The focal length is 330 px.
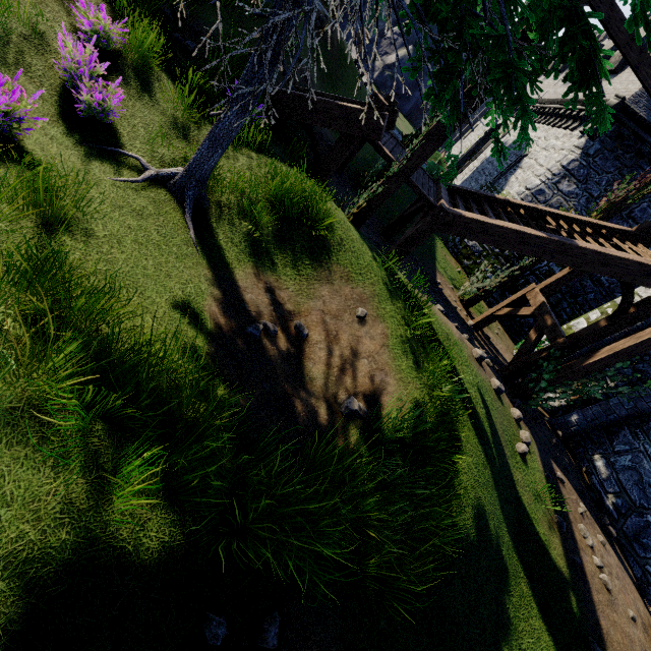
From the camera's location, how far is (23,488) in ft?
6.38

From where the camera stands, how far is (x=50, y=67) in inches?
169

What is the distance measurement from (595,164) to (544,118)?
9233 mm

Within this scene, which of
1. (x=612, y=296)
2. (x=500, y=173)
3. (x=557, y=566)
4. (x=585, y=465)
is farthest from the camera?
(x=500, y=173)

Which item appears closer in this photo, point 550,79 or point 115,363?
point 115,363

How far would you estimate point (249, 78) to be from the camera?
12.2ft

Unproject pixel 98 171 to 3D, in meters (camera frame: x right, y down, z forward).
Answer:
(-2.84, -1.92, 4.06)

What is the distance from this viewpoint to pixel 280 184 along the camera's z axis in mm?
5316

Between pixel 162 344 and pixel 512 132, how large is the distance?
29673mm

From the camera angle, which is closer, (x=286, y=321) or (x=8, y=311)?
(x=8, y=311)

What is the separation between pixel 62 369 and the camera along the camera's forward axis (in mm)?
2295

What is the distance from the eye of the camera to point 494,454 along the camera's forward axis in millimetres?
5645

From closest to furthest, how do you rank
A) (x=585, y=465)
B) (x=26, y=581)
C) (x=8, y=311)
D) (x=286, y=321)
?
(x=26, y=581) < (x=8, y=311) < (x=286, y=321) < (x=585, y=465)

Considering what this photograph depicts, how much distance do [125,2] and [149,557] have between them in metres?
7.69

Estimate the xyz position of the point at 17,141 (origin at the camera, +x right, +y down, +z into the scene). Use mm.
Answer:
(-3364, -2007, 3559)

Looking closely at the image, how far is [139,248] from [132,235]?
0.20m

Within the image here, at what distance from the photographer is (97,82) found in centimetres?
444

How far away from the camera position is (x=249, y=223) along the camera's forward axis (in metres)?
5.12

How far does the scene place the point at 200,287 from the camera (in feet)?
13.3

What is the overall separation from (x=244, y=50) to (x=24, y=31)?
366 centimetres

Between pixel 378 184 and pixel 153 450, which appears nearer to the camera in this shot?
pixel 153 450

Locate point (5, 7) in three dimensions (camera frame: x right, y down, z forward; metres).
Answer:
(-3.95, -3.93, 4.02)

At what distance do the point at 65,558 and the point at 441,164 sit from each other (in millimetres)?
40448
